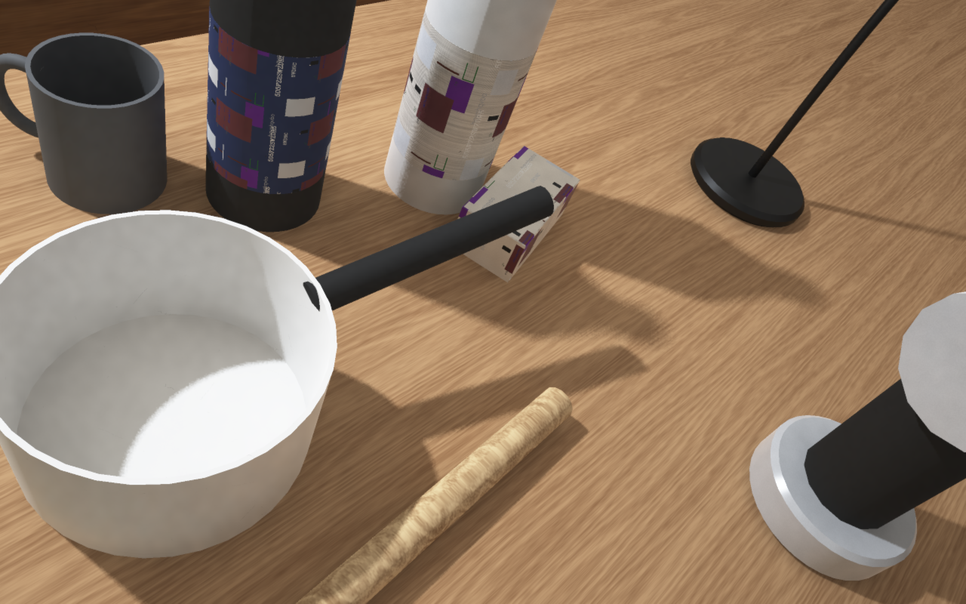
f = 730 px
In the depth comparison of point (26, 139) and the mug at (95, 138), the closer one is the mug at (95, 138).
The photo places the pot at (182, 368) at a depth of 0.459 m.
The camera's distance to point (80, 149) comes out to 0.476 m.
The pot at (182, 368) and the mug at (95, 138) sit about 0.160 m from each other.
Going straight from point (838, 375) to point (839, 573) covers 0.206 m.
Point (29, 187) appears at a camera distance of 0.516 m.
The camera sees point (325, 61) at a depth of 0.460 m.
